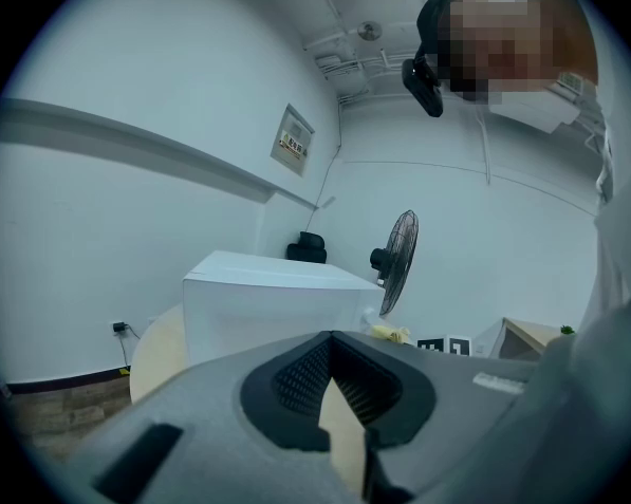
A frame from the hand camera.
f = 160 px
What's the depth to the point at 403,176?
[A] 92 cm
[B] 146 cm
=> [B] 146 cm
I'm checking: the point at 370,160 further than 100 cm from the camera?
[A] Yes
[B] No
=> [A] Yes
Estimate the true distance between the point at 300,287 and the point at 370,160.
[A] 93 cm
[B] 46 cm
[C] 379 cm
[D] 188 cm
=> [D] 188 cm
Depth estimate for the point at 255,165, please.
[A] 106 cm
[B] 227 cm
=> [A] 106 cm
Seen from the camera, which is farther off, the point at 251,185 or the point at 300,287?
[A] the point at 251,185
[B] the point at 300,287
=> [A] the point at 251,185
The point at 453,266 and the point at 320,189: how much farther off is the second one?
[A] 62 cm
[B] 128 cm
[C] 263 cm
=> [A] 62 cm
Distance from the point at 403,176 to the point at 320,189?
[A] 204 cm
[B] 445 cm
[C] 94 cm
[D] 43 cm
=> [C] 94 cm
